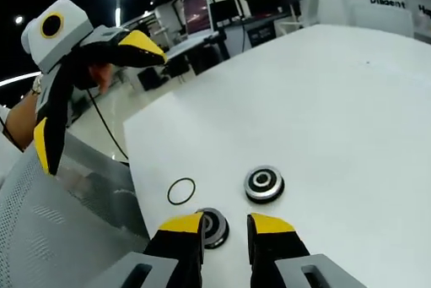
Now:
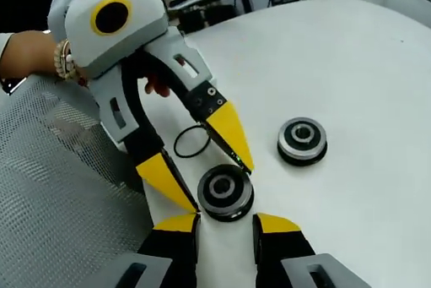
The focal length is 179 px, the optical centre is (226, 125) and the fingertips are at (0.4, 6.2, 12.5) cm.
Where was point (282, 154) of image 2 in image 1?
[248, 196]
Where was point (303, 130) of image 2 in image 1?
[262, 177]
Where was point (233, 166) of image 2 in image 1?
[211, 209]
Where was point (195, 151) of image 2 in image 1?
[184, 199]
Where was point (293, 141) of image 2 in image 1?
[254, 186]
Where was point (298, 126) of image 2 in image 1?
[258, 174]
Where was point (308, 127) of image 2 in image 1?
[266, 174]
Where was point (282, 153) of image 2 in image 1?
[247, 196]
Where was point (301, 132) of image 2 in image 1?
[261, 178]
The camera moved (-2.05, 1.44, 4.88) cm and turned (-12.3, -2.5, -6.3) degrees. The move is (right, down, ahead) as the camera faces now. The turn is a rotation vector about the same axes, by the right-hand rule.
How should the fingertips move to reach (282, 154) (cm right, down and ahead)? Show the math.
Same point in image 1: (248, 196)
Lens distortion: small
Corrected for the turn = (248, 196) rotated by (12.3, 2.5, 6.3) degrees = (249, 157)
Disparity in x = 249 − 282 = -33 px
Pixels from centre = 249 − 226 = 23 px
Depth = (focal length × move right − pixels from centre × move ahead) ÷ disparity = (179 × (-2.05) − 23 × 4.88) ÷ (-33) = (-366.95 − 112.24) ÷ (-33) = -479.19 ÷ (-33) = 14.5 cm
Right of the camera ≈ 4.8 cm
Down from the camera ≈ 2.4 cm
Offset = (right, down, depth) − fingertips = (4.8, 2.4, 14.5) − (0.4, 6.2, 12.5) = (4.4, -3.8, 2.0) cm
Would closing now pinch that exact spot? no
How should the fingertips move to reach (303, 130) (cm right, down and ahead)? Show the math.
Same point in image 1: (262, 177)
Lens distortion: too large to triangulate
Depth ≈ 14.0 cm
Right of the camera ≈ 6.4 cm
Down from the camera ≈ 0.4 cm
Offset = (right, down, depth) − fingertips = (6.4, 0.4, 14.0) − (0.4, 6.2, 12.5) = (6.0, -5.8, 1.5) cm
Would closing now pinch that exact spot? no
